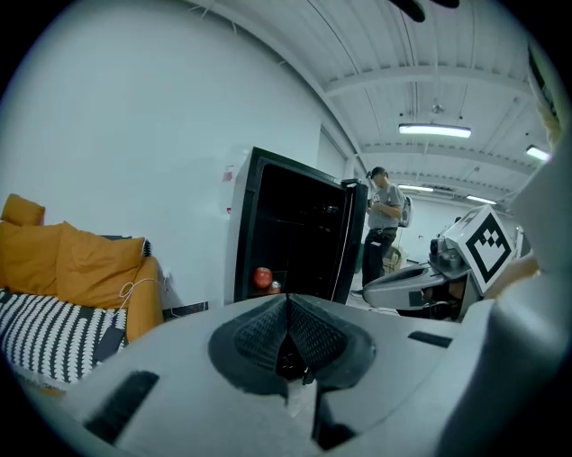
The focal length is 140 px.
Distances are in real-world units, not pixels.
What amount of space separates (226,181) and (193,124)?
0.457m

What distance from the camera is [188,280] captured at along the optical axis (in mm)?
826

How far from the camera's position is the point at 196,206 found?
2.582 feet

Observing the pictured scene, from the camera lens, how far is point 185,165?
0.687m

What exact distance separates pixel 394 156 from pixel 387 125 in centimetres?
95.8

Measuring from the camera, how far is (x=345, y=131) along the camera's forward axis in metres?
2.052

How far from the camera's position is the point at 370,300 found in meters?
0.145

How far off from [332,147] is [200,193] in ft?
8.493

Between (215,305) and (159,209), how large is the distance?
0.871 metres

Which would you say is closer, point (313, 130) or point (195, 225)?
point (195, 225)

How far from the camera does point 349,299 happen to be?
147.0 centimetres

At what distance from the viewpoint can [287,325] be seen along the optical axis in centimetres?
9.6

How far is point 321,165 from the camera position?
2.188 meters

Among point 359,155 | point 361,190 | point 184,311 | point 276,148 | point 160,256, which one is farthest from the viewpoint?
point 359,155

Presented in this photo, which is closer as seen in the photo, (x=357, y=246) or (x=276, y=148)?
(x=357, y=246)

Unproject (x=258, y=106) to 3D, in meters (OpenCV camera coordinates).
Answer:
(-0.245, -1.075, 0.947)

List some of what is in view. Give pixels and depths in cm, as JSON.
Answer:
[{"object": "fridge", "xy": [295, 233], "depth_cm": 68.9}, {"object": "red lid", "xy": [262, 277], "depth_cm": 49.0}]

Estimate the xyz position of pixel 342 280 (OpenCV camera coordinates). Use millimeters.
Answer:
(209, 191, 461)
